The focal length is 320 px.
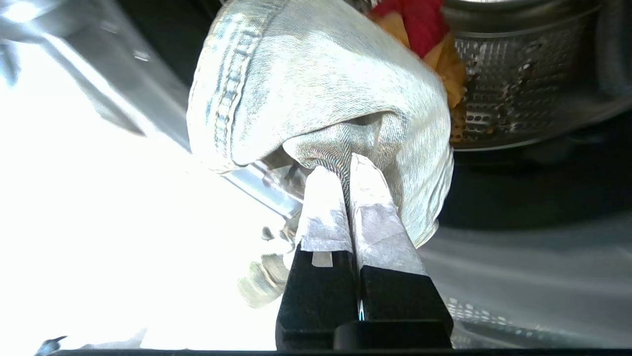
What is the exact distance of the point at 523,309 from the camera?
0.924ft

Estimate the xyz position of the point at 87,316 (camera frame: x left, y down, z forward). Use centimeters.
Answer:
(46.3, 27.2, 62.6)

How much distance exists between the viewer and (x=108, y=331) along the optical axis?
0.617m

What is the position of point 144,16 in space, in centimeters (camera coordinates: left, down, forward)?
(15.6, -14.7, 28.1)

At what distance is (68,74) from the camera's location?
336 mm

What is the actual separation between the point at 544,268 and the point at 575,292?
0.027 meters

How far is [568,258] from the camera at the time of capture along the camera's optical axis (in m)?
0.225

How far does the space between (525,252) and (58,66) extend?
469 millimetres

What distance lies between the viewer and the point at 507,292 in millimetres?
282

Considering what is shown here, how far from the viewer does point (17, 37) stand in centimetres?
27.0

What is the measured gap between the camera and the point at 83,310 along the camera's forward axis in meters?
0.626

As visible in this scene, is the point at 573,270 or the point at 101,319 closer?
the point at 573,270

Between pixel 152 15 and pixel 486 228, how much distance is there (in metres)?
0.350

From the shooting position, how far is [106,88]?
1.189ft

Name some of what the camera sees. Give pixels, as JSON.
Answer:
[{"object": "grey-green garment", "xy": [316, 89]}]

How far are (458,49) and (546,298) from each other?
0.484 metres

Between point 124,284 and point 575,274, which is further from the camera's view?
point 124,284
